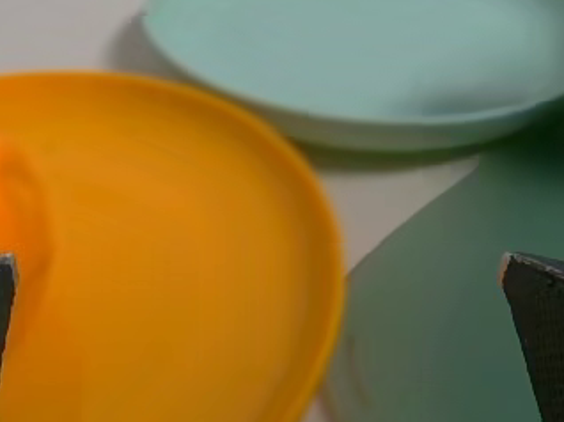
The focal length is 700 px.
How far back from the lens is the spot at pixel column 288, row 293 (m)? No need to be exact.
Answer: About 0.19m.
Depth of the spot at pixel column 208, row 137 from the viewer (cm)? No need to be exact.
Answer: About 24cm.
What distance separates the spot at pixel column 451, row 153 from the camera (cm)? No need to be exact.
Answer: About 25cm.
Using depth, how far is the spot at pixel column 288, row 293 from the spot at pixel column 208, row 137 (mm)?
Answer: About 75mm.
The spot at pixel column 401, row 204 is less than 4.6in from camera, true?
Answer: No.
